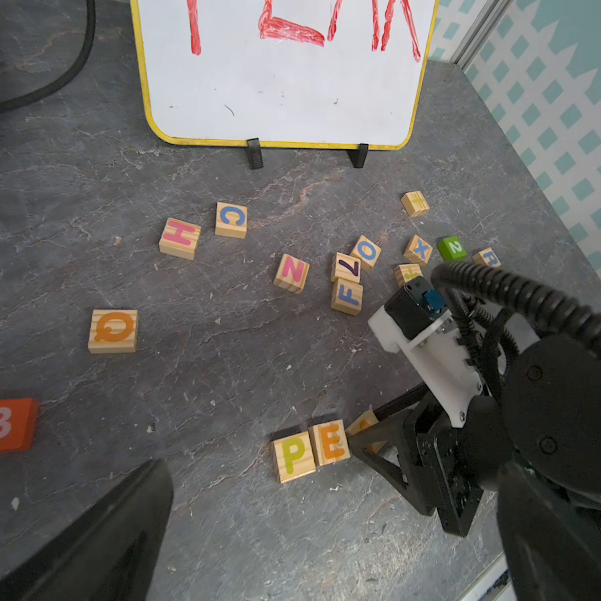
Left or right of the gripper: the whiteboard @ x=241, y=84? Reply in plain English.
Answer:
To bring the tool in line with the whiteboard @ x=241, y=84, nudge it left.
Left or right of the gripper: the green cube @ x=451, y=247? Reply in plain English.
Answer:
To bring the tool in line with the green cube @ x=451, y=247, nudge it right.
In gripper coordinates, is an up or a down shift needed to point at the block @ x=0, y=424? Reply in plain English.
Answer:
In the tool frame, the vertical direction toward the block @ x=0, y=424 is down.
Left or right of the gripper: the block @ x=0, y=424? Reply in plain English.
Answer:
To bring the tool in line with the block @ x=0, y=424, nudge it left.
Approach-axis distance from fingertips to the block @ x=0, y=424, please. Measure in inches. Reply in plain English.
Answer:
Counting only the direction the gripper points, the block @ x=0, y=424 is ahead of the jaw tips by 3.6 inches.
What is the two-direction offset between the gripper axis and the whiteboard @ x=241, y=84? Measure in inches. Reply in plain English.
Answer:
In the gripper frame, pointing the fingers straight at the whiteboard @ x=241, y=84 calls for a shift of 3.6 inches left and 4.3 inches up.
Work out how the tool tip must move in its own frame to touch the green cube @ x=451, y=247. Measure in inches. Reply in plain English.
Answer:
In the gripper's frame, the offset from the fingertips to the green cube @ x=451, y=247 is 6.5 inches right, 2.6 inches down and 14.5 inches forward.
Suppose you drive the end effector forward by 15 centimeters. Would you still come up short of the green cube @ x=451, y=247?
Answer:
yes
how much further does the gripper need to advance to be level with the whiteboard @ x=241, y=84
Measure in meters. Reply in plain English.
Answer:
The forward offset of the whiteboard @ x=241, y=84 from the gripper's fingertips along the gripper's axis is 0.338 meters.
